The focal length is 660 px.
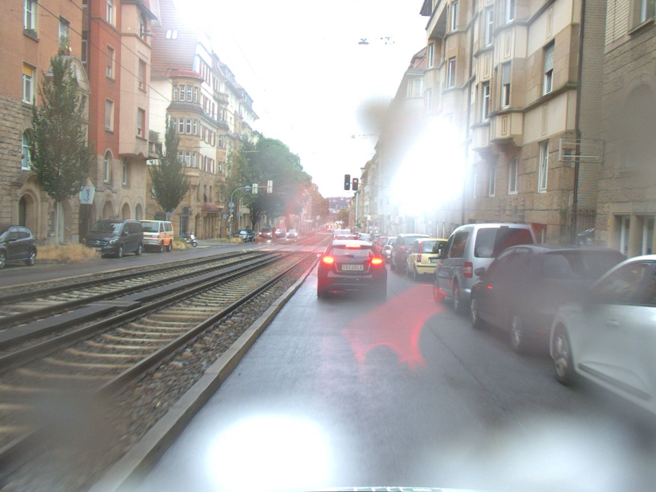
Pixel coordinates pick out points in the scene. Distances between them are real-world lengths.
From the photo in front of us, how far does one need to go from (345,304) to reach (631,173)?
25.1 feet

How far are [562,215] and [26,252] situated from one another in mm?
18951

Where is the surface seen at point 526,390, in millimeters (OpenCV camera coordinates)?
(2093, 1455, 6900)

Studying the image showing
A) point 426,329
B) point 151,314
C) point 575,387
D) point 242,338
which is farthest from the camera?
point 151,314

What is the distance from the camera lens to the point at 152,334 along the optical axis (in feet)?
34.8

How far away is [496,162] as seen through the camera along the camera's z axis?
30.6 metres

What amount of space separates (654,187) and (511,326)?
8.27 meters

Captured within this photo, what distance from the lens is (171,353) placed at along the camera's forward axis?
27.6ft

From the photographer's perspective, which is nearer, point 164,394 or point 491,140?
point 164,394

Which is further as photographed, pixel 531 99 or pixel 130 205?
pixel 130 205

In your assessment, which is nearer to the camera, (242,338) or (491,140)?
(242,338)

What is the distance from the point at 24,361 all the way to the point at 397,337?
5312 mm

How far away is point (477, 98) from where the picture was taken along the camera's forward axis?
31181mm

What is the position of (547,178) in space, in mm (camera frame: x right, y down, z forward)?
(7755, -2273, 23082)

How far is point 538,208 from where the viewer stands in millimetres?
23494

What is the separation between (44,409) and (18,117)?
30.3m

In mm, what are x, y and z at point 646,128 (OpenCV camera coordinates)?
(7679, -2686, 15635)

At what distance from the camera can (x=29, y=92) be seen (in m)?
34.9

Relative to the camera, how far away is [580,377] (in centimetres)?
696

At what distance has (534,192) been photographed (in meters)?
24.1

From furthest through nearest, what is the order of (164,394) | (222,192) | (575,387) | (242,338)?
(222,192) → (242,338) → (575,387) → (164,394)

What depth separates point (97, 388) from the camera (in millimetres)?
7104

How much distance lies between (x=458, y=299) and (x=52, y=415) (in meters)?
9.43
